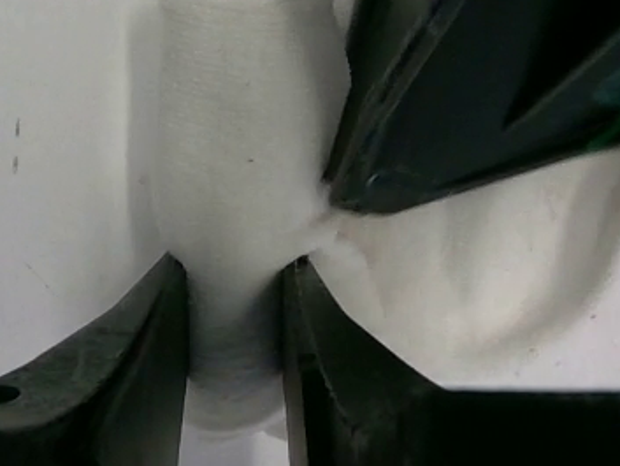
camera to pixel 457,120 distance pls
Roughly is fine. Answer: About 0.11 m.
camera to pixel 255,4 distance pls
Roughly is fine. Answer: About 0.12 m.
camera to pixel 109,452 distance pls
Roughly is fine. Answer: About 0.07 m.
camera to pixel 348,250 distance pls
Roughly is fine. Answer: About 0.16 m.
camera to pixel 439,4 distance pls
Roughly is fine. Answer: About 0.08 m.
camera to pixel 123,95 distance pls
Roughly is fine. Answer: About 0.14 m.
